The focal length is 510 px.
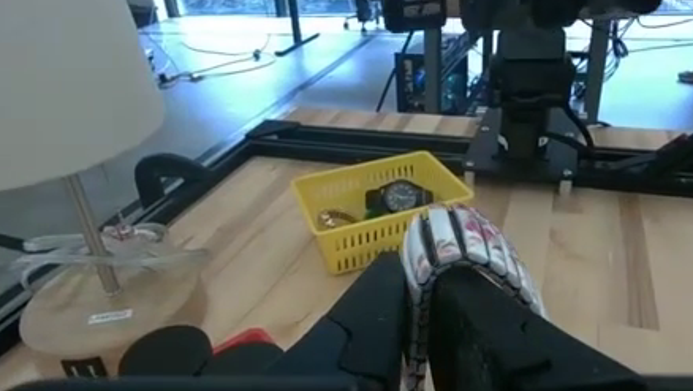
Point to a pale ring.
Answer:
(456,244)

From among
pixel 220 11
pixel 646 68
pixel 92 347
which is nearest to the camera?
pixel 92 347

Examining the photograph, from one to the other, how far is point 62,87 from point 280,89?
3.47m

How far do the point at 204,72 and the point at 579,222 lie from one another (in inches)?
156.20

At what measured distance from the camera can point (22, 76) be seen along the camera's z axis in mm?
284

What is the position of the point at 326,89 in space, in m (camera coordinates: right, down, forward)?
(-0.135, -0.750, 3.613)

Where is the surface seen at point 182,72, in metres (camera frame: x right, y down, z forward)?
(-1.292, -0.980, 4.081)

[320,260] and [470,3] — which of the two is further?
[320,260]

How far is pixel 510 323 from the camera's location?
7.0 cm

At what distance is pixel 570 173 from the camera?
0.55 meters

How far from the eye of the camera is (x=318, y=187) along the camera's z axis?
0.54 meters

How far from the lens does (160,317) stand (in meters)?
0.40

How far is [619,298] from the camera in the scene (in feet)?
1.34

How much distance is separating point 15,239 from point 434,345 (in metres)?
2.65

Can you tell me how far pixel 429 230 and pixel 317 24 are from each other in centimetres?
489.9

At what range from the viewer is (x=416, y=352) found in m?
0.10

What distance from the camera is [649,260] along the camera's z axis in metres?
0.45

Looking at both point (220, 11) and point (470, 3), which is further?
point (220, 11)
